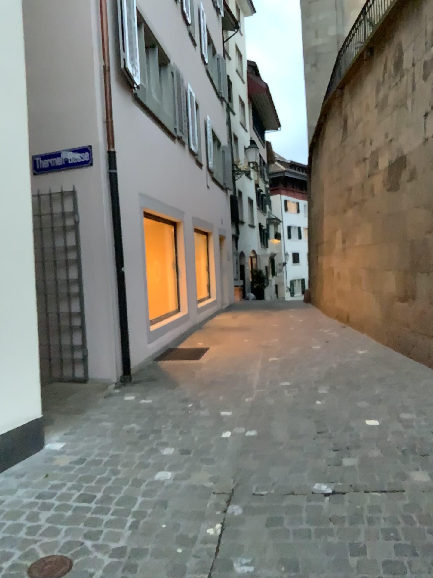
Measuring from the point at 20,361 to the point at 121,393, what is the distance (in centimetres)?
171

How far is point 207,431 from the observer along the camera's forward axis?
3.66 meters

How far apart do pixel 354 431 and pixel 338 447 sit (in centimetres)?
30

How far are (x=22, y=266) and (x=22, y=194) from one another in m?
0.48

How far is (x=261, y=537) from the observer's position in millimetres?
2273

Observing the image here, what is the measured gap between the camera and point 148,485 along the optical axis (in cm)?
282

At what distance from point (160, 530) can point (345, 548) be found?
878 millimetres

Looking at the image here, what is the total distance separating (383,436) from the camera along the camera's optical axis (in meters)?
3.32

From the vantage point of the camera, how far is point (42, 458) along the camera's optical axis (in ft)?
10.4

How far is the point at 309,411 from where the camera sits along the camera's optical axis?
13.0 ft

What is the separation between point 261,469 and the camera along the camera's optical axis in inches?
117

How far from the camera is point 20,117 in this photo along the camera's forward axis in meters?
3.23

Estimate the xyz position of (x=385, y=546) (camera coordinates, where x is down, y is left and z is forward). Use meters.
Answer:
(1.17, -0.75, 2.14)

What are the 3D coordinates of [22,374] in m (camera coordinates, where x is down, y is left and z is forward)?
(0.61, 1.28, 3.20)

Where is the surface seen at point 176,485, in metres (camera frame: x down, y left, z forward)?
(1.18, 0.23, 2.82)

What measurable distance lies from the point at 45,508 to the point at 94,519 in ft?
1.00

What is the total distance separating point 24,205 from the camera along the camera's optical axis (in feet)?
10.5
